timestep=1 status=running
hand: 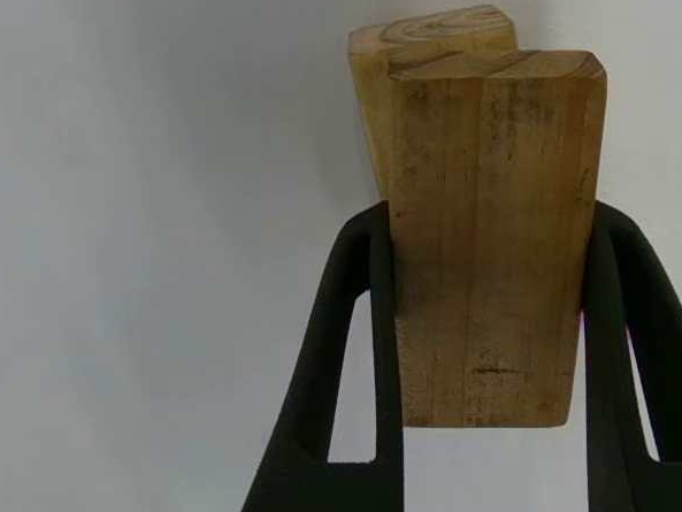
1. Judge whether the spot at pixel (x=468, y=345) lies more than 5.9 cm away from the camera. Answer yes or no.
yes
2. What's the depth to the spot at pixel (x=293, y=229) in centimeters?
20.0 cm
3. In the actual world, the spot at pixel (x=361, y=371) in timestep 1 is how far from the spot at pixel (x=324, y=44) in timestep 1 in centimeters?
9.1 cm
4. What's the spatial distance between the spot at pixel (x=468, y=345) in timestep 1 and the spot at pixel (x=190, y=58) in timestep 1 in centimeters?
10.1 cm
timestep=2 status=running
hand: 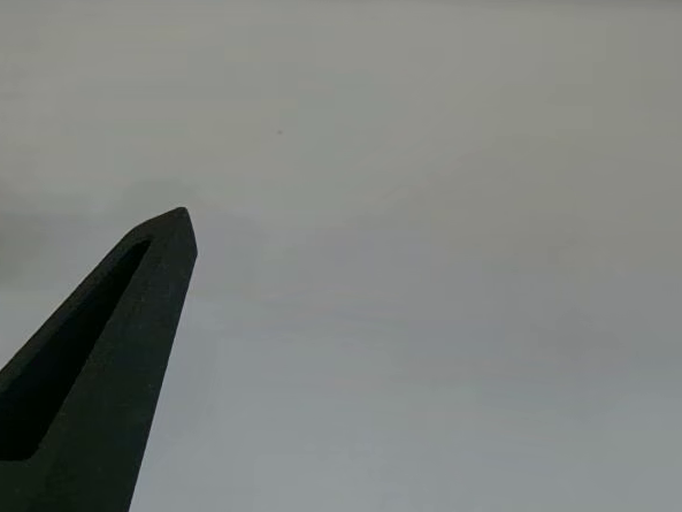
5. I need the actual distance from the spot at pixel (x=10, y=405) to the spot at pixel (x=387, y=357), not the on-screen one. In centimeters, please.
29.2 cm
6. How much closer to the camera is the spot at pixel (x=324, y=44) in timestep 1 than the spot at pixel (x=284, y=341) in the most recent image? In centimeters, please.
20.1 cm
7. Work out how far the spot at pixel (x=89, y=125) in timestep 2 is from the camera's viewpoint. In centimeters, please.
54.3 cm
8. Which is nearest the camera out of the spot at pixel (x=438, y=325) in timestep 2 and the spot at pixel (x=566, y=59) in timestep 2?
the spot at pixel (x=438, y=325) in timestep 2
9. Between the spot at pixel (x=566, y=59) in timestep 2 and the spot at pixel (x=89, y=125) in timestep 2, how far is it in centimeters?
36.5 cm
